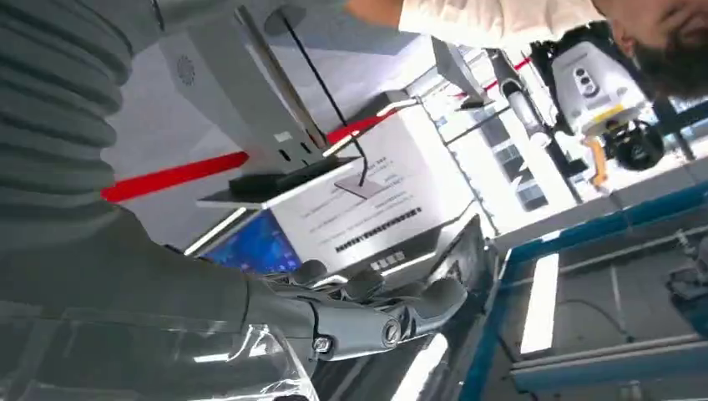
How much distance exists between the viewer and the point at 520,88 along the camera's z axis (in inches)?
68.78

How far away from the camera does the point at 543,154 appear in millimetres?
5419

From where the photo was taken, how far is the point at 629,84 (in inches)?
56.89

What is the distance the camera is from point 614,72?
4.791 feet

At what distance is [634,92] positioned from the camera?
1445 millimetres

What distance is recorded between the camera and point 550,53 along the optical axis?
5.659ft

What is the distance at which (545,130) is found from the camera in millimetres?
1753
